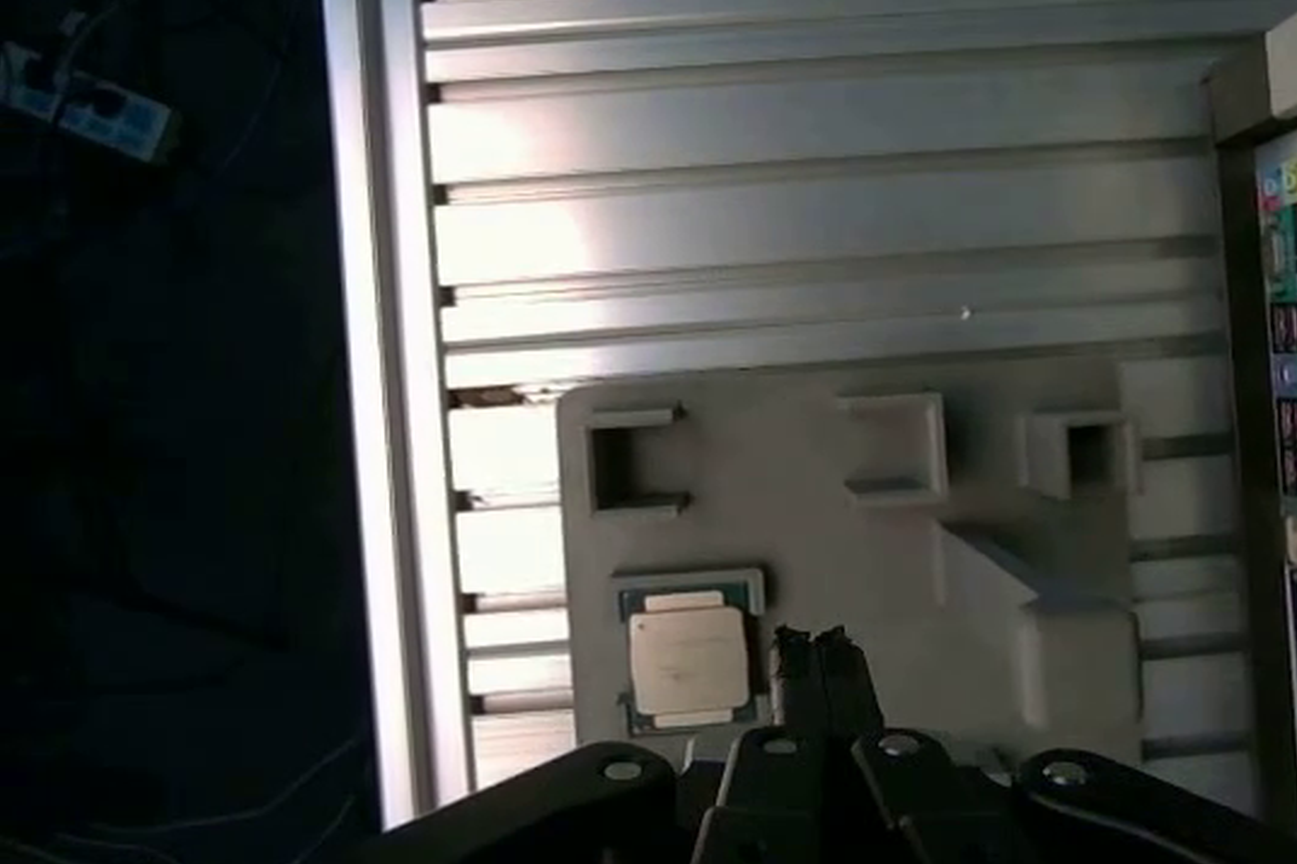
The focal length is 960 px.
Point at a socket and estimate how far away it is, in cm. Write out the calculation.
Position in the image: (114, 117)
Edge pixels: (71, 134), (94, 78)
Apparent span = sqrt((94 - 71)**2 + (134 - 78)**2) = 61 px
Physical span ~ 7.5 cm
Distance from the camera = focal length * physical span / apparent span = 960 * 7.5 / 61 = 118.0 cm
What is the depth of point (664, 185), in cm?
37.5
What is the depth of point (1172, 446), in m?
0.377
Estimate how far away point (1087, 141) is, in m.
0.377
